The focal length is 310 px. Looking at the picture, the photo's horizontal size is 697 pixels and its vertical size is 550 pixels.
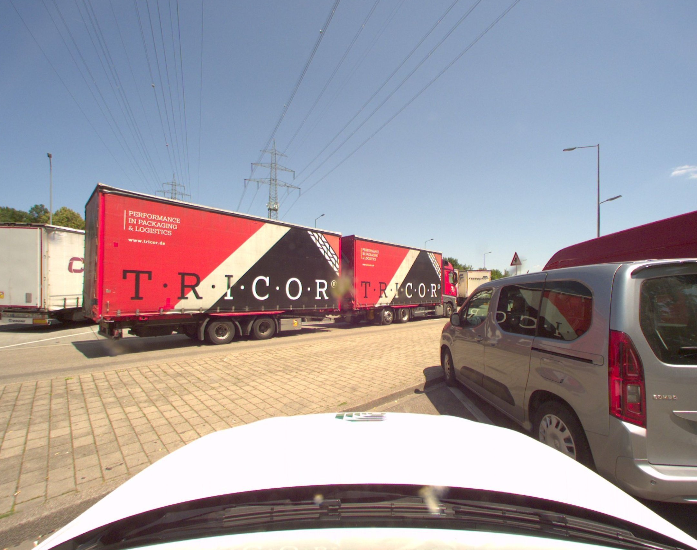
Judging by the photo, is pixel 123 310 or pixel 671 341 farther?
pixel 123 310

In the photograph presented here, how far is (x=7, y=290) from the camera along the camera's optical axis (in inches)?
464

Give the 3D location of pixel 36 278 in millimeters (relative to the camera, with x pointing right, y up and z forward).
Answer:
(-11416, -134, 11722)

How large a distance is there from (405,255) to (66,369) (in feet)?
44.0

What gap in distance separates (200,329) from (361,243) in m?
7.48

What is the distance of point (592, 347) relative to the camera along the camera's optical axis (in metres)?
2.12

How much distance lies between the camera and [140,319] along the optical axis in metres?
7.96

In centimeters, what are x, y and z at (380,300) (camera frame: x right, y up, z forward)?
(153, -121, 1460)

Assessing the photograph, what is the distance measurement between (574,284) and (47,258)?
52.4 feet

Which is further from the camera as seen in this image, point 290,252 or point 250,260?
point 290,252

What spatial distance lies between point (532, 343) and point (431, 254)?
15.7 metres

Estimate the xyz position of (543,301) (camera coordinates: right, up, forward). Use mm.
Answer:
(1768, -244, 2782)

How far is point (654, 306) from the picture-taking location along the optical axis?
225cm

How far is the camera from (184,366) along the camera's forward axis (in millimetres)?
5971

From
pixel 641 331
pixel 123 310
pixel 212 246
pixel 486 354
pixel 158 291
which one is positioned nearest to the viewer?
pixel 641 331

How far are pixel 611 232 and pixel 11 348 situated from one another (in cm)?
1524

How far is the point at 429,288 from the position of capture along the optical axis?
17.8 m

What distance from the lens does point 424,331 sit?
36.8 ft

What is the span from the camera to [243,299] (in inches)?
388

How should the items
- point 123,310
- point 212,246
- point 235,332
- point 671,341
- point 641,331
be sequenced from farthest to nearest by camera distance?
point 235,332
point 212,246
point 123,310
point 641,331
point 671,341

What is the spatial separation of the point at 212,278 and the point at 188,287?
69 centimetres

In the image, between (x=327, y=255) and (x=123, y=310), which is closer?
(x=123, y=310)

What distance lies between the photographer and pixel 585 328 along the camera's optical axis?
2.18 metres
